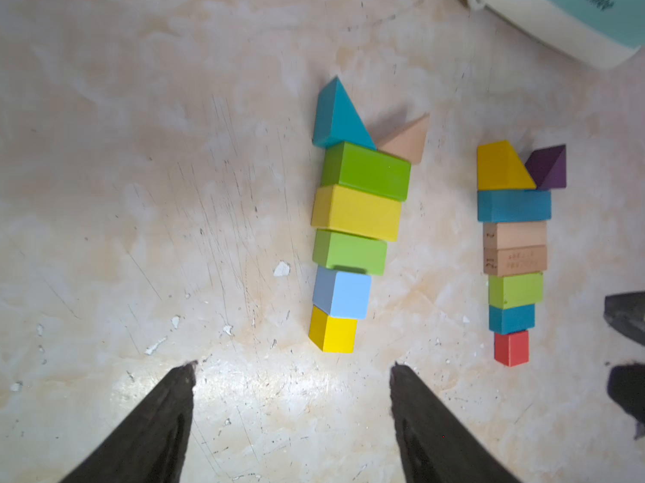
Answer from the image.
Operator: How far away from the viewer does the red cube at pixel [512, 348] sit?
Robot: 284mm
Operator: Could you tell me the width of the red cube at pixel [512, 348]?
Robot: 35mm
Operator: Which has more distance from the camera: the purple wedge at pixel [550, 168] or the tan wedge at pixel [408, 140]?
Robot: the purple wedge
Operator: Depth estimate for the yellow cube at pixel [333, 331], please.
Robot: 203mm
